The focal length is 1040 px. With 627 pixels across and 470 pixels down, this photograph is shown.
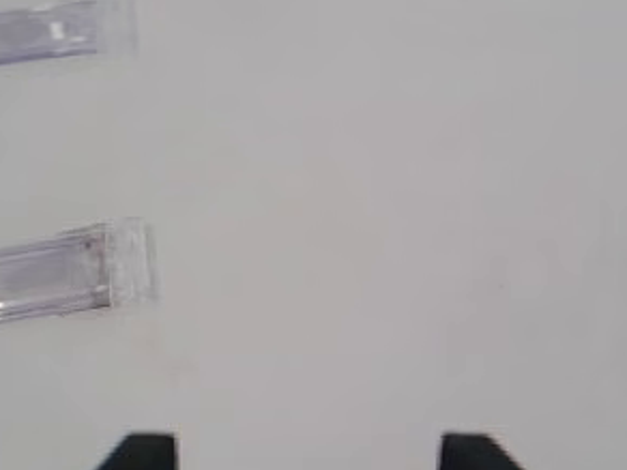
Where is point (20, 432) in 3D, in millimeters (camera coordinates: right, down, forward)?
(-97, 66, 346)

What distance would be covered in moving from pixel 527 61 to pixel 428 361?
0.537 ft

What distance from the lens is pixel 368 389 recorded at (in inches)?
13.86

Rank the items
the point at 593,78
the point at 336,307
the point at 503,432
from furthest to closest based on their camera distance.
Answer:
the point at 593,78, the point at 336,307, the point at 503,432

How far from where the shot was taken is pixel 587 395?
1.141 feet

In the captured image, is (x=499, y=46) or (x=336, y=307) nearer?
(x=336, y=307)

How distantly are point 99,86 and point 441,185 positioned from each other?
0.156 m

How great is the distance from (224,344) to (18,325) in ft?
0.246

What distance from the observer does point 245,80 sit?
0.457m

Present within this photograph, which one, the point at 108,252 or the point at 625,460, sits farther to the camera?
the point at 108,252

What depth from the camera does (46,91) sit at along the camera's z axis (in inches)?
17.96

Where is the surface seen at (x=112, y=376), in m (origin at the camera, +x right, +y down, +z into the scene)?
(-0.069, 0.049, 0.359)

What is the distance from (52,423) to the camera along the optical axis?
0.348 metres

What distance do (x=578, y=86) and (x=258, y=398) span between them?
7.86 inches

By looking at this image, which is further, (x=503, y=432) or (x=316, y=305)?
(x=316, y=305)

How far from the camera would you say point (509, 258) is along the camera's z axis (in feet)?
1.269

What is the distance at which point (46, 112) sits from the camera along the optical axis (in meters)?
0.447

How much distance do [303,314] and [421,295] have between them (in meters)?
0.043

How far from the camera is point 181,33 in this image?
479 mm

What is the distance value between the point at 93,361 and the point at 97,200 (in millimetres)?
77

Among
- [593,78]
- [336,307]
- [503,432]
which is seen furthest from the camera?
[593,78]

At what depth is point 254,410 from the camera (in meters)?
0.348

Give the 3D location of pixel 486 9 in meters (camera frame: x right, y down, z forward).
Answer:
(0.078, -0.102, 0.482)
